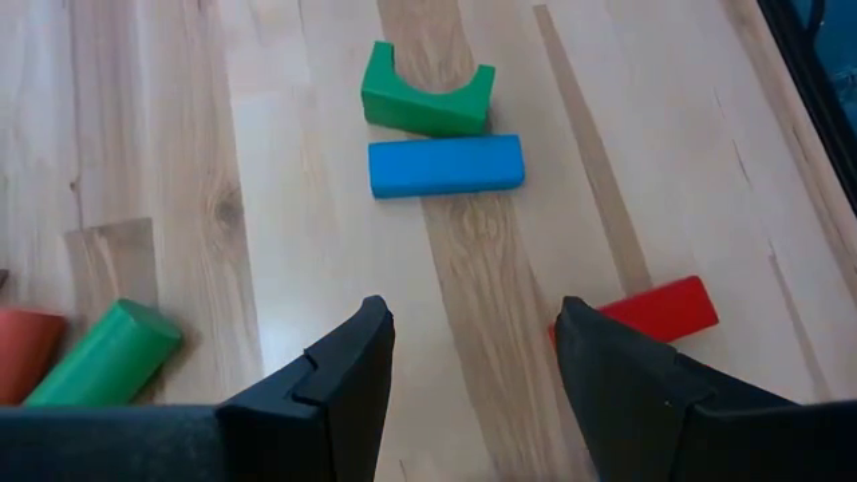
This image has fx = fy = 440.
Question: What distance along the pointing axis separates the jaws from the red block @ (656, 308) in mm? Tell me briefly.
Answer: Still 82 millimeters.

Question: What distance along the pointing axis separates the jaws from the blue bar @ (445, 164) in mm? Tell me briefly.
Answer: Still 114 millimeters.

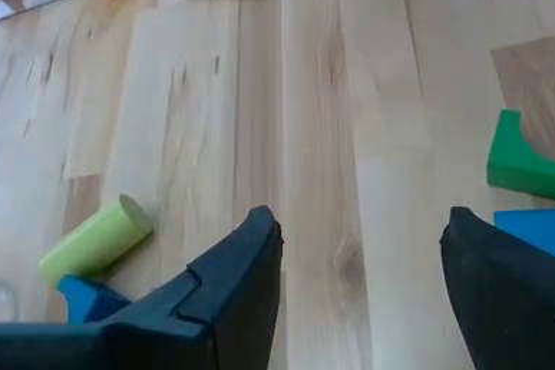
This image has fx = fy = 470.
Question: What distance along the pointing axis separates the jaws from the yellow-green cylinder @ (95, 237) in mm? Tell me briefly.
Answer: Still 137 millimeters.

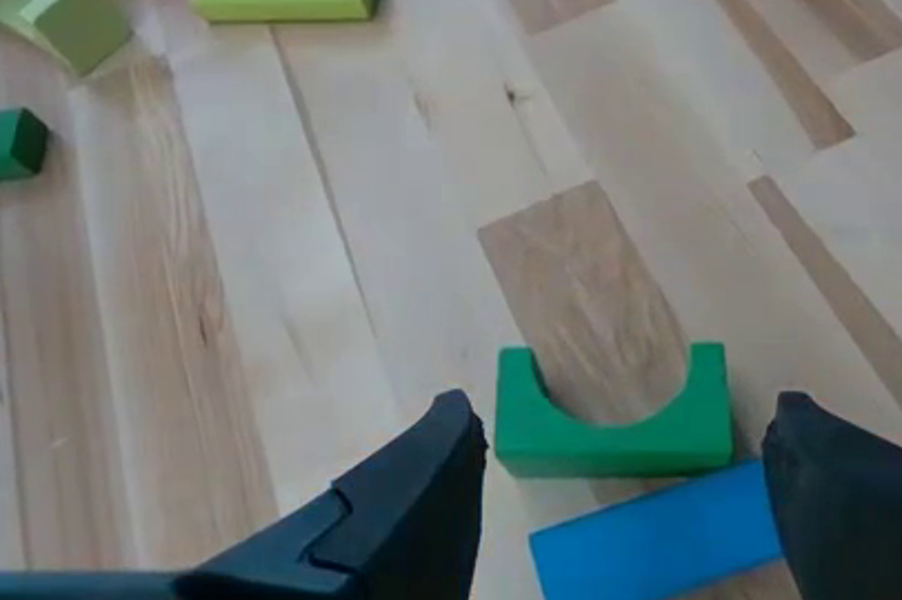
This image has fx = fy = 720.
Question: What distance along the pointing axis separates the jaws from the blue bar @ (658, 541) in mm? Tell me briefly.
Answer: Still 54 millimeters.

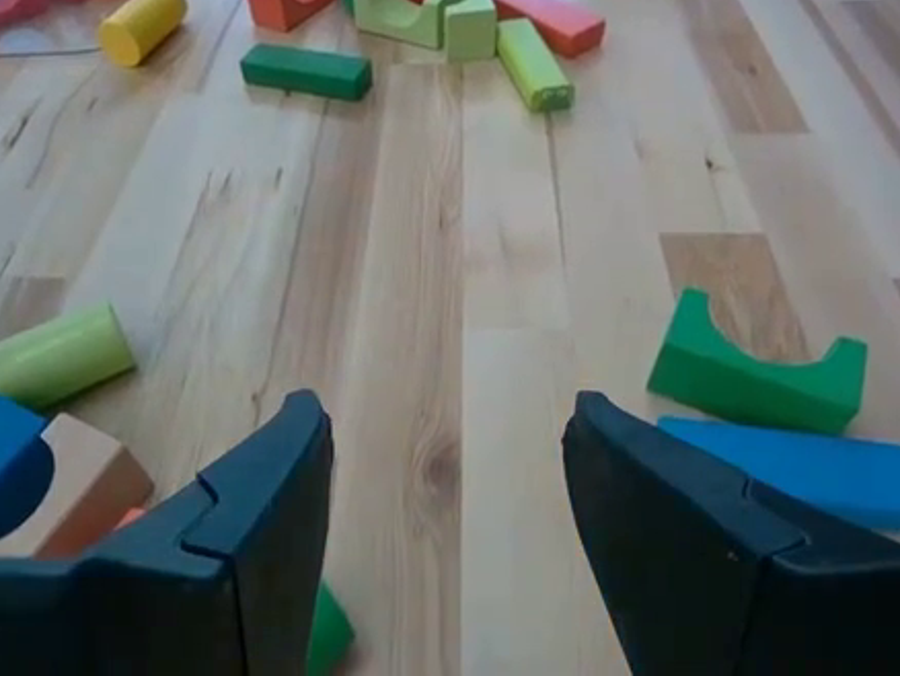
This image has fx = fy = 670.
Question: What distance along the pointing axis separates the jaws from the yellow-green cylinder @ (42, 356) in mm? Tell me briefly.
Answer: Still 127 millimeters.

